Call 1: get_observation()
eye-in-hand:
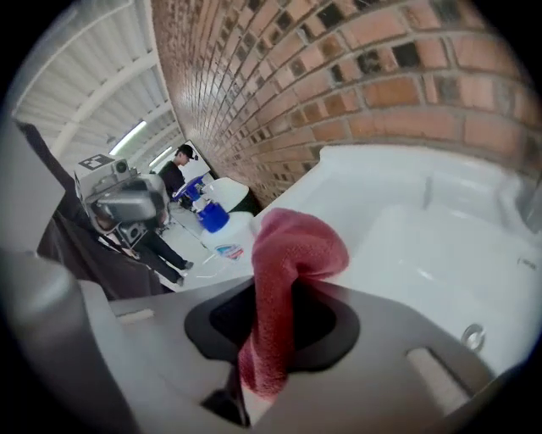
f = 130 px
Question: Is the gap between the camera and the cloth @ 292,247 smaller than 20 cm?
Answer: yes

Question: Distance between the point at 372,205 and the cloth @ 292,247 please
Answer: 19.8 cm

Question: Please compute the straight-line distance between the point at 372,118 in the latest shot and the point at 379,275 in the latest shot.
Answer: 29.8 cm

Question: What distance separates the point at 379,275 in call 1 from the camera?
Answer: 12.9 cm

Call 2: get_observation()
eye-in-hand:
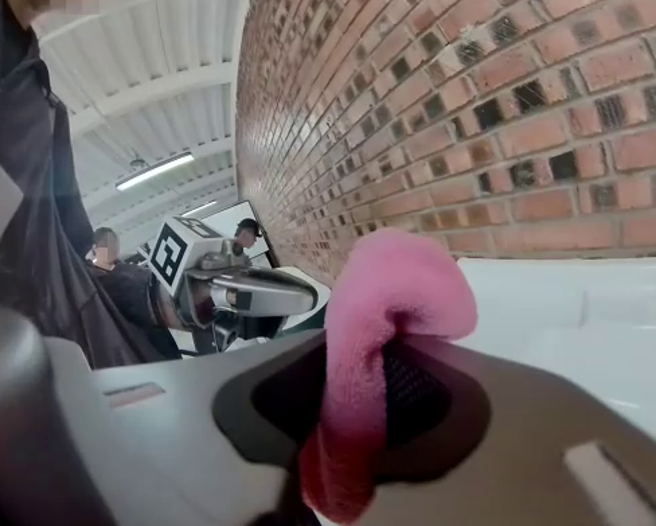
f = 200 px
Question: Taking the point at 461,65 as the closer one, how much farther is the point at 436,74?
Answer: 4.7 cm

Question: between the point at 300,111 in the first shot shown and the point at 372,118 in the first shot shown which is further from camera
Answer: the point at 300,111 in the first shot shown

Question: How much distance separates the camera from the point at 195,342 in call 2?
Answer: 22.4 cm

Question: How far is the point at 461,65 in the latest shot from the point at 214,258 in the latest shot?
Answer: 49.0 cm

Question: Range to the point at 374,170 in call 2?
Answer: 55.0 cm

